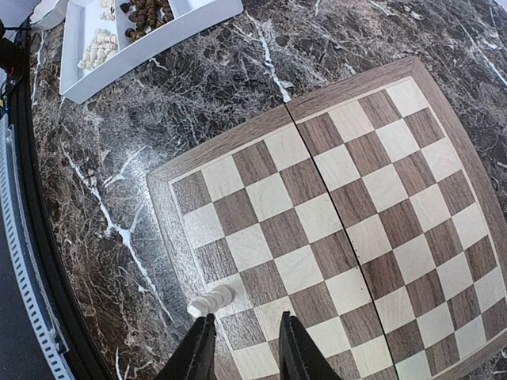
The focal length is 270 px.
[request] Looking down the gripper's axis, how far ahead of the tips is the chessboard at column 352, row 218?
A. 174 mm
B. 105 mm
C. 288 mm
[reply] B.
[request] To get my fingers lined up with the chessboard, which way and how far do I move sideways?
A. left: 80 mm
B. right: 80 mm
[reply] B.
